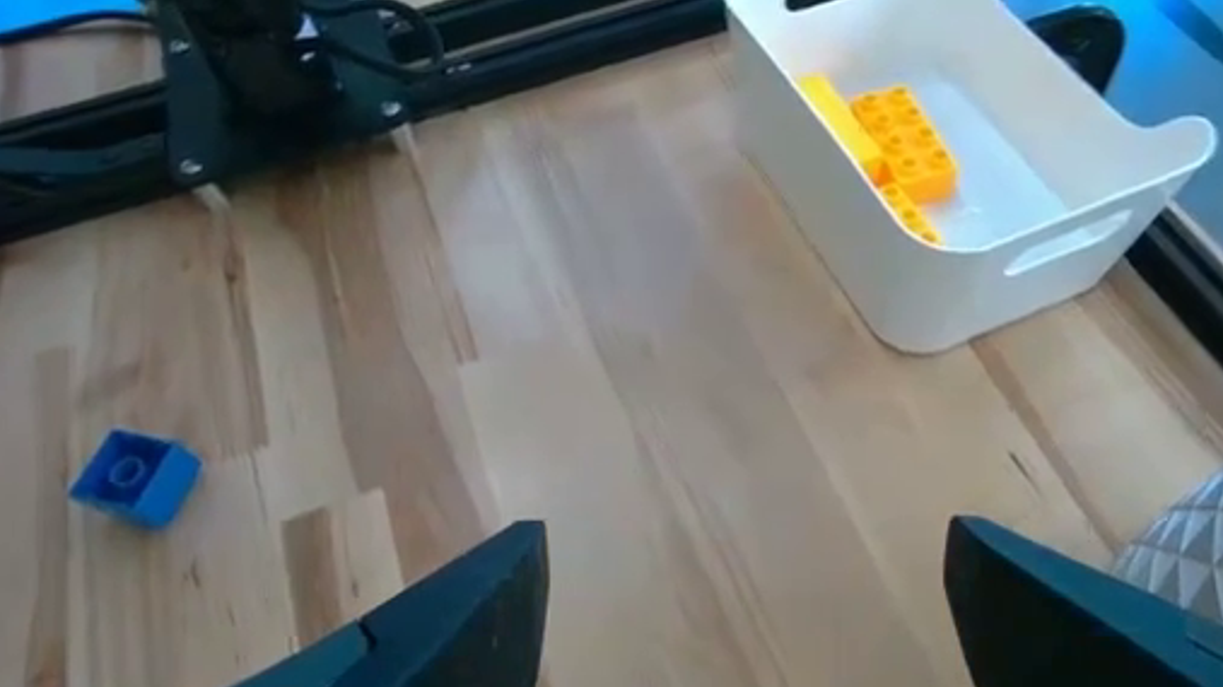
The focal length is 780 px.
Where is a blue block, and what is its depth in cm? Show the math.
Pixel: (138, 476)
Edge pixels: (119, 518), (152, 437)
Span in the image = sqrt((152 - 119)**2 + (518 - 437)**2) = 87 px
Physical span ~ 3.5 cm
Depth = focal length * physical span / span in the image = 780 * 3.5 / 87 = 31.4 cm
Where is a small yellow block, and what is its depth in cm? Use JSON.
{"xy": [888, 112], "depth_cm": 39.9}
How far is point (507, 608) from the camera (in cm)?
8.6
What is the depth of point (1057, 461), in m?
0.331
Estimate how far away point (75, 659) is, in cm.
30.4
